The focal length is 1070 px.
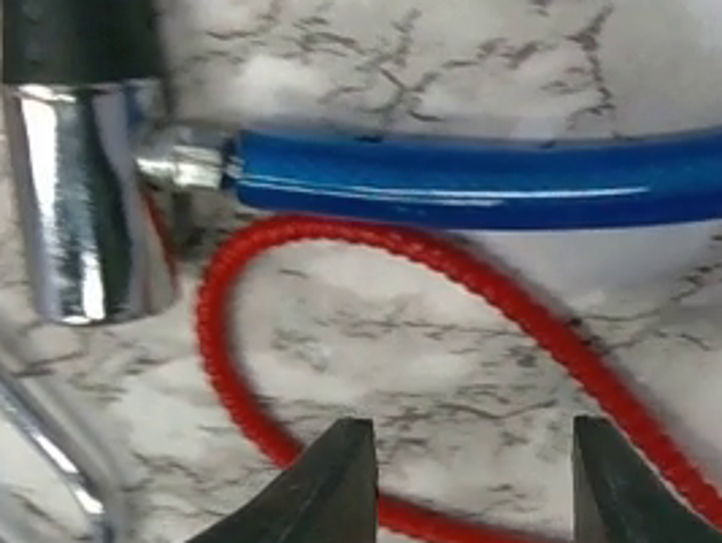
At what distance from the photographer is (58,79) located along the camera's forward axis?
170mm

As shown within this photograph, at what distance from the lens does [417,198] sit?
16.3 cm

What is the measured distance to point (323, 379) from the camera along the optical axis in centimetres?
20.0

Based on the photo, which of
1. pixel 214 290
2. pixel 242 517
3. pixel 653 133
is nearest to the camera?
pixel 242 517

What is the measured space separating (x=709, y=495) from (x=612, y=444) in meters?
0.054

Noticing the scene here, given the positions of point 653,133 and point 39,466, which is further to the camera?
point 39,466

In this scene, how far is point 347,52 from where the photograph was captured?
6.75 inches

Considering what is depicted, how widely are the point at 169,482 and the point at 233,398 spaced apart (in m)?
0.033

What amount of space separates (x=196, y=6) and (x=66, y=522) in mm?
127

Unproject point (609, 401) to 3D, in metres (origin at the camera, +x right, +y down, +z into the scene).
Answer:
(0.041, 0.022, 0.172)

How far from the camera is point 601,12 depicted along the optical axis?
0.495 ft

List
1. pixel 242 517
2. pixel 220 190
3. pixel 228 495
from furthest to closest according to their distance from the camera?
1. pixel 228 495
2. pixel 220 190
3. pixel 242 517

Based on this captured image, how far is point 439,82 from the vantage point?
0.166 meters

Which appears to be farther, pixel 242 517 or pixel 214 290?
pixel 214 290

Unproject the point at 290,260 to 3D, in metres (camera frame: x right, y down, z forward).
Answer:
(-0.012, -0.002, 0.192)

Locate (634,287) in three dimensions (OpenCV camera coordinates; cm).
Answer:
(4.3, 0.3, 16.5)

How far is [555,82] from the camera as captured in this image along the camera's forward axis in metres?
0.158

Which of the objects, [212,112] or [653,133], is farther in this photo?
[212,112]

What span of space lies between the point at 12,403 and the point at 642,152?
0.142 metres

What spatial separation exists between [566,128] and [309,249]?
0.053 metres

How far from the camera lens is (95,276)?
0.182 meters

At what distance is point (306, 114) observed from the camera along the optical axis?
179 mm

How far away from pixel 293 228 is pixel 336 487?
2.94 inches
